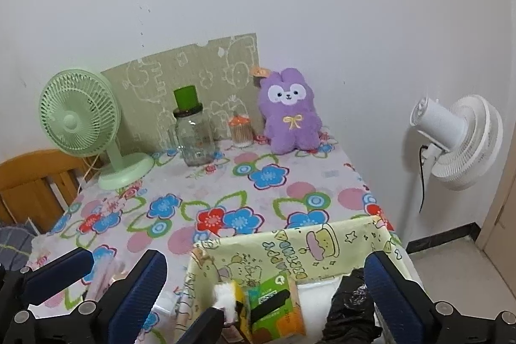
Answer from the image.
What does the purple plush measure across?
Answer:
About 119 millimetres across.
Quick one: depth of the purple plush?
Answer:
Approximately 585 millimetres.
